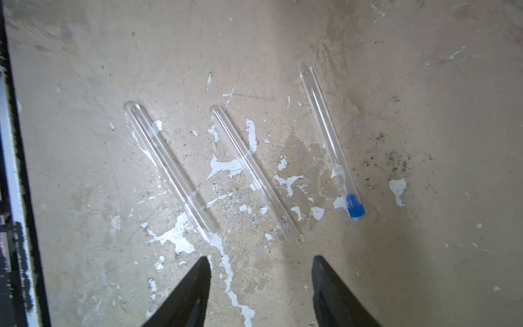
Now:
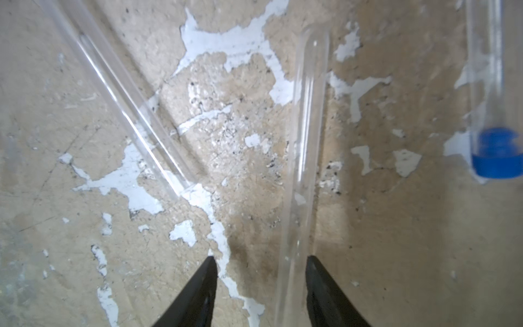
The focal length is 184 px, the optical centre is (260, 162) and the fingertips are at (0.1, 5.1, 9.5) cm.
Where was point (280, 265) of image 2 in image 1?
[261, 279]
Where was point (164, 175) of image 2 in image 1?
[198, 229]
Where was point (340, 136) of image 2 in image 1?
[285, 203]
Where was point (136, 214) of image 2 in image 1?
[179, 255]
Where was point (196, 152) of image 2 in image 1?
[214, 216]
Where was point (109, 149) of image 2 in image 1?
[169, 218]
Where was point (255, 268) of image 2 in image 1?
[247, 283]
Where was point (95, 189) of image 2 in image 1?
[157, 241]
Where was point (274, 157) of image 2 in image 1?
[254, 215]
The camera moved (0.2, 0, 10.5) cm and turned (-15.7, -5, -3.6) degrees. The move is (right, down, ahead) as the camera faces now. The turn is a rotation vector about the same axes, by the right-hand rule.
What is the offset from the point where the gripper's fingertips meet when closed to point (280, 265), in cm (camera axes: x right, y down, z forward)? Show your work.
In image 1: (261, 279)
Lens distortion: small, but non-square pixels can throw off triangulation
Estimated depth ≈ 11.2 cm
Right of the camera ≈ 1.2 cm
Down from the camera ≈ 5.8 cm
Offset = (right, down, depth) − fingertips = (1.2, 5.8, 11.2) − (0.1, 5.1, 9.5) = (1.1, 0.7, 1.7) cm
If I closed now, would that point be between the fingertips? maybe
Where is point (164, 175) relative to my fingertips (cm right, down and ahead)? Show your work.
In image 1: (198, 229)
Lens distortion: small
Without the rotation = (198, 229) rotated by (15.7, 5, 3.6) degrees = (216, 172)
Shift in x = 216 − 164 = 52 px
Pixels from centre = 216 − 260 = -44 px
Depth = (focal length × move right − pixels from centre × move ahead) / shift = (184 × 0.2 − (-44) × 10.5) / 52 = (36.8 − (-462)) / 52 = 498.8 / 52 = 9.6 cm
Right of the camera = (x − centre x) × depth / focal length = (164 − 260) × 9.6 / 184 = -5.0 cm
Down from the camera = (y − centre y) × depth / focal length = (175 − 162) × 9.6 / 184 = 0.7 cm
Offset = (right, down, depth) − fingertips = (-5.0, 0.7, 9.6) − (0.1, 5.1, 9.5) = (-5.1, -4.4, 0.1) cm
If I closed now, would that point be between the fingertips? no
